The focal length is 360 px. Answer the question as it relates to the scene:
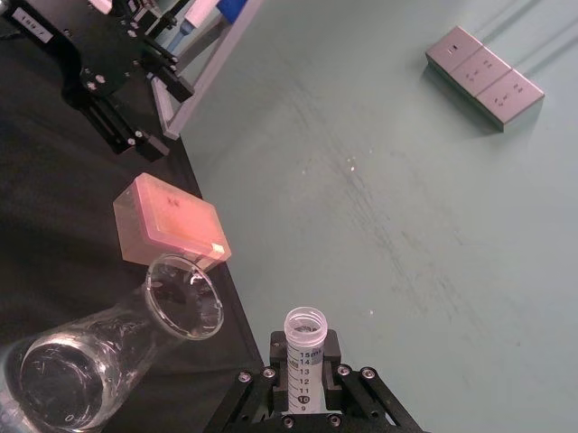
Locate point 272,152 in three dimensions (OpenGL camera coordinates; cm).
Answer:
(-4.2, 17.9, -97.8)

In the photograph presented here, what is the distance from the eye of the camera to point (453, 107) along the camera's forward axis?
76.4 cm

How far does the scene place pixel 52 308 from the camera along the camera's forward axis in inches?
10.57

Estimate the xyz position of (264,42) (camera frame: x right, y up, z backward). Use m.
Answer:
(-0.074, 0.548, -1.110)

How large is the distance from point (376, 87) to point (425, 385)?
0.668m

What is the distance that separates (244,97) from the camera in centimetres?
109.2

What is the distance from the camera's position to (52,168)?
351 millimetres

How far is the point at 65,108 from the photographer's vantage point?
1.382ft

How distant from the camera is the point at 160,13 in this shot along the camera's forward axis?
1334mm

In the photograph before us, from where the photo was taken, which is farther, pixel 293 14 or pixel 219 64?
pixel 293 14

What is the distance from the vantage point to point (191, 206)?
0.421 m

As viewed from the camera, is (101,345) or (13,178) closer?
(101,345)

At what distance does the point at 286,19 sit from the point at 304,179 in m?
0.545

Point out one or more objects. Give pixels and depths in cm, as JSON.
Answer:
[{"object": "test tube", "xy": [305, 354], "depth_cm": 14.1}]

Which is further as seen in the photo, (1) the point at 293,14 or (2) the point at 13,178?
(1) the point at 293,14

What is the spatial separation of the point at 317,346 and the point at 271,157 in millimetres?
864

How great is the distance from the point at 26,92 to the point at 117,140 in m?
0.222

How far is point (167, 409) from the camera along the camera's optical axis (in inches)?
11.95
